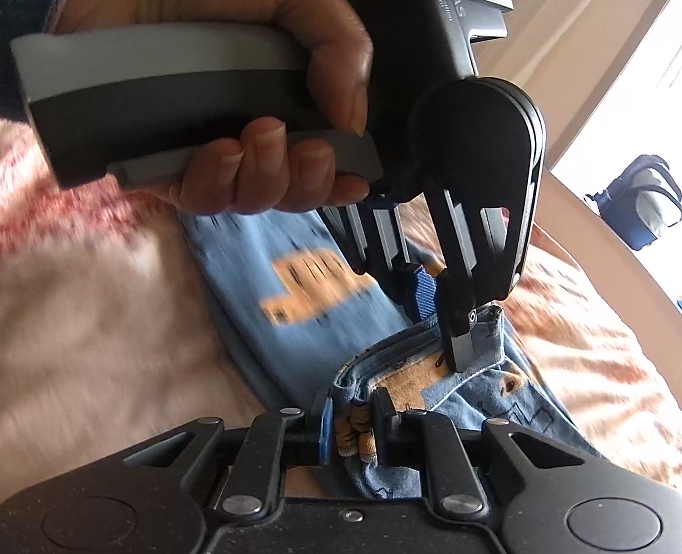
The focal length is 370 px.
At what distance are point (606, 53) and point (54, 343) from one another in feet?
6.538

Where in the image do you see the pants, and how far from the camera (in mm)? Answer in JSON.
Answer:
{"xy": [297, 291], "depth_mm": 225}

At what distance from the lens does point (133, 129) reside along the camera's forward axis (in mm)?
81

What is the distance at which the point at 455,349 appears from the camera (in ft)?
0.577

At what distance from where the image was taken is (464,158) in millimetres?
127

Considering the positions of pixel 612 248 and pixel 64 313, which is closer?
pixel 64 313

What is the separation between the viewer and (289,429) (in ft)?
0.293

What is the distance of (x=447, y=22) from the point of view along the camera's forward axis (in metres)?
0.102

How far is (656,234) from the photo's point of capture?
123.8cm

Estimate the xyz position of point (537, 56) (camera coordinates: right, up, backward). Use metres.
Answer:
(0.882, 1.035, -1.333)

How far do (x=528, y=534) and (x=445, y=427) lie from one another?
0.041m

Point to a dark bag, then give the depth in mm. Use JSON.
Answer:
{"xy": [639, 201], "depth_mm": 1247}

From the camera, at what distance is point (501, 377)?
224 mm

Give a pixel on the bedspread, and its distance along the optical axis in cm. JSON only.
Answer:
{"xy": [72, 311], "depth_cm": 14.6}

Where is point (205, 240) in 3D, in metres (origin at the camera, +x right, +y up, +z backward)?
(-0.079, 0.022, -0.208)

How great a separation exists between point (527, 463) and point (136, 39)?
13.2cm

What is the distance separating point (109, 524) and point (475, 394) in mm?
208

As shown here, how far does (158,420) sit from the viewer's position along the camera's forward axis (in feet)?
0.447

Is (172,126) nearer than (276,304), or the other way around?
(172,126)

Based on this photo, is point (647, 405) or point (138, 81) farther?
point (647, 405)
